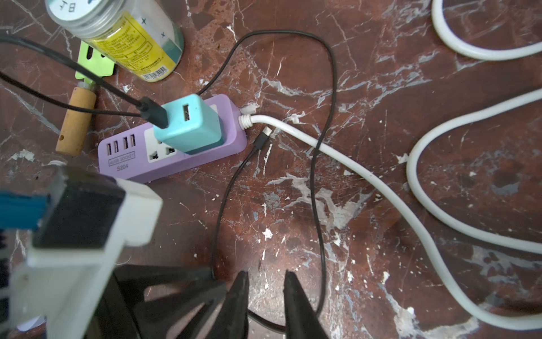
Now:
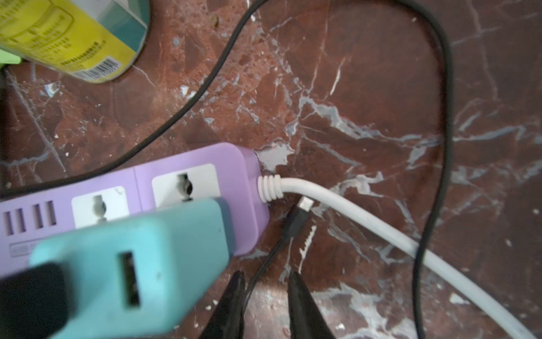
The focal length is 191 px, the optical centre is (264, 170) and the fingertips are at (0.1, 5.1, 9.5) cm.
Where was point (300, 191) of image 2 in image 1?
[261, 121]
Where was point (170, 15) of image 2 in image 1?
[194, 45]
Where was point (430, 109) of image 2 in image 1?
[326, 77]
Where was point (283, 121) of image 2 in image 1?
[253, 91]
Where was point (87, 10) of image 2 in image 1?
[157, 42]
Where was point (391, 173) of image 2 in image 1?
[309, 111]
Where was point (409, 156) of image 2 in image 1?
[317, 101]
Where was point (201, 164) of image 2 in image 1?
[210, 104]
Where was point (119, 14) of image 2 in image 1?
[170, 44]
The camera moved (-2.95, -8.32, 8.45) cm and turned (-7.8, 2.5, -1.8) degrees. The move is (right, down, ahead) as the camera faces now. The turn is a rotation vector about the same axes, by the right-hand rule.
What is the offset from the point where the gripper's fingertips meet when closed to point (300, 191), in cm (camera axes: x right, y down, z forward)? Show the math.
Match in image 1: (261, 121)
Lens distortion: small
Without the rotation = (261, 121) rotated by (7.8, -2.5, 1.8) degrees = (254, 92)
Parallax in y = 92 − 191 = -99 px
Pixels from centre = 92 − 170 = -78 px
Depth = (focal length × move down − pixels from centre × move ahead) / parallax = (191 × (-8.32) − (-78) × 8.45) / (-99) = (-1589.12 − (-659.1)) / (-99) = -930.02 / (-99) = 9.4 cm
Right of the camera = (x − centre x) × depth / focal length = (300 − 264) × 9.4 / 191 = 1.8 cm
Down from the camera = (y − centre y) × depth / focal length = (191 − 170) × 9.4 / 191 = 1.0 cm
From the fingertips = (right, down, depth) − fingertips = (1.8, 1.0, 9.4) − (0.1, 5.1, 9.5) = (1.7, -4.1, -0.1) cm
Between the fingers? no
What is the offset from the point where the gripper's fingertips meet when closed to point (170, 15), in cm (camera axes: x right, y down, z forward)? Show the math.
Match in image 1: (194, 45)
Lens distortion: small, but non-square pixels can throw off triangulation
Depth by eye ≈ 12.4 cm
Right of the camera ≈ -6.1 cm
Down from the camera ≈ -9.4 cm
From the fingertips = (right, down, depth) − fingertips = (-6.1, -9.4, 12.4) − (0.1, 5.1, 9.5) = (-6.2, -14.5, 2.9) cm
Between the fingers? no
